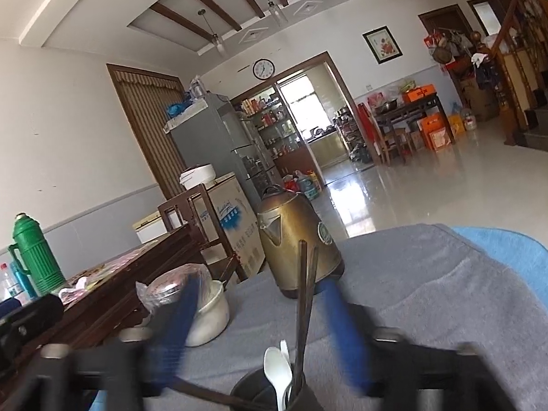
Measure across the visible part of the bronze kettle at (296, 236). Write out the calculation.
Real size: about 13.6 cm
Opposite edges: (265, 254), (322, 222)
Size in the image = sqrt((322 - 265)^2 + (254 - 222)^2) = 65 px
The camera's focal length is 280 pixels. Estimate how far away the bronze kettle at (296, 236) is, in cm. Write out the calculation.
Distance = focal length * real size / size in the image = 280 * 13.6 / 65 = 58.6 cm
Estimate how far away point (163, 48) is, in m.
3.013
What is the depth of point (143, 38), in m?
2.564
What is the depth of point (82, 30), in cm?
180.1
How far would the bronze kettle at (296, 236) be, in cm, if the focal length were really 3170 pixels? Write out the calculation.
Distance = focal length * real size / size in the image = 3170 * 13.6 / 65 = 663.3 cm
